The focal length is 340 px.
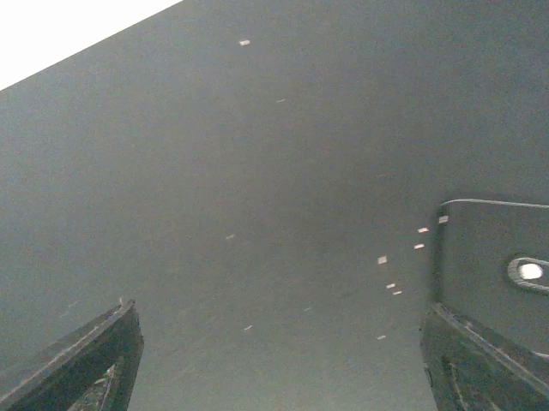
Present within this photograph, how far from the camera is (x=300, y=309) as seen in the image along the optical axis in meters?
0.273

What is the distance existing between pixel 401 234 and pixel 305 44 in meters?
0.251

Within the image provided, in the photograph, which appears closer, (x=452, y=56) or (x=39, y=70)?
(x=452, y=56)

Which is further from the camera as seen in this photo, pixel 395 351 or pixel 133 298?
pixel 133 298

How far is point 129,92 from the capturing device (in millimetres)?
449

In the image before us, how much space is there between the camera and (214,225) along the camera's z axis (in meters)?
0.327

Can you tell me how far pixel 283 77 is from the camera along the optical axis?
37.8cm

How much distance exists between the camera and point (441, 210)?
27.1 centimetres

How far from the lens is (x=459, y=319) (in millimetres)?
79

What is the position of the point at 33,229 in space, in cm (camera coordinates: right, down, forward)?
(-28.5, 2.7, 39.9)

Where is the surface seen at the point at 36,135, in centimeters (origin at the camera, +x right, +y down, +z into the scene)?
(-33.4, -10.1, 47.2)

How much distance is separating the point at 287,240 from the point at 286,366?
0.102m

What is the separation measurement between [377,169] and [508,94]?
13.1 cm

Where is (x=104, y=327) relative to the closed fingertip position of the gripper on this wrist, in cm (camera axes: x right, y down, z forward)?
(-4.1, -0.5, -1.9)

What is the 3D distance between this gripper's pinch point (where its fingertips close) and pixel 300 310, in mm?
186

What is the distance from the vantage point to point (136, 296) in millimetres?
321

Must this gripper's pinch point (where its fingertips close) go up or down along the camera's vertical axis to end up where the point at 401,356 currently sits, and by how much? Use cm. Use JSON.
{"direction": "down", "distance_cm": 7.5}

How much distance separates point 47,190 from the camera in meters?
0.420

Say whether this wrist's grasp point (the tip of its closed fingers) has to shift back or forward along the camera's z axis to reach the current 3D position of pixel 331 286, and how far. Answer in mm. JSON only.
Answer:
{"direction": "forward", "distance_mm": 177}

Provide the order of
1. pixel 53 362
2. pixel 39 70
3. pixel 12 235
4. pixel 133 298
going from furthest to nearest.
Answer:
pixel 39 70 > pixel 12 235 > pixel 133 298 > pixel 53 362

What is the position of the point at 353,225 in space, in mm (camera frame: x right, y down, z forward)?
(71, 16, 287)

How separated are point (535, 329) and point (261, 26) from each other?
1.364ft

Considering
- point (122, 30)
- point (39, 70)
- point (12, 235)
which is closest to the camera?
point (12, 235)

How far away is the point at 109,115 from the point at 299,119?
0.864 ft

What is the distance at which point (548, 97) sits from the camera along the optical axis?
0.921 ft

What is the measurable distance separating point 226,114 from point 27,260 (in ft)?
0.935

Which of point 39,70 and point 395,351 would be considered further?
point 39,70
